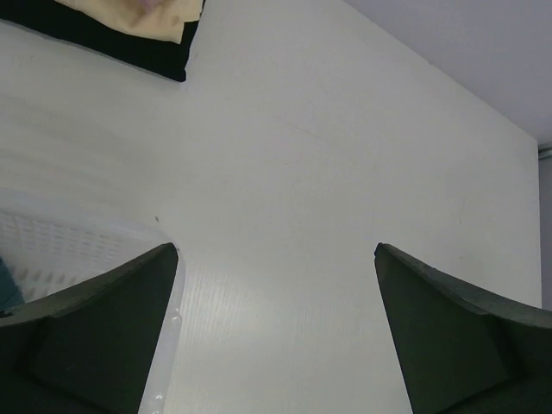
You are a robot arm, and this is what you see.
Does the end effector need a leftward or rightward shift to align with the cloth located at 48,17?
Left
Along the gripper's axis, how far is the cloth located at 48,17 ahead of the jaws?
Around 27.0 cm
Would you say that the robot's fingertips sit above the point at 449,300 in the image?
Yes
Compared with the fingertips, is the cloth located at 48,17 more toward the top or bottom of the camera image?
Top
